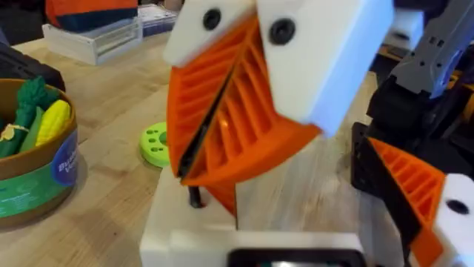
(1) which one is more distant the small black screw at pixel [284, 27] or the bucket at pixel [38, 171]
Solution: The bucket.
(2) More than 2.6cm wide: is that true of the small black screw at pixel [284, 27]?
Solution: No.
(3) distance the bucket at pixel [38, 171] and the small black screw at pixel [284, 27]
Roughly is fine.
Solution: 25cm.
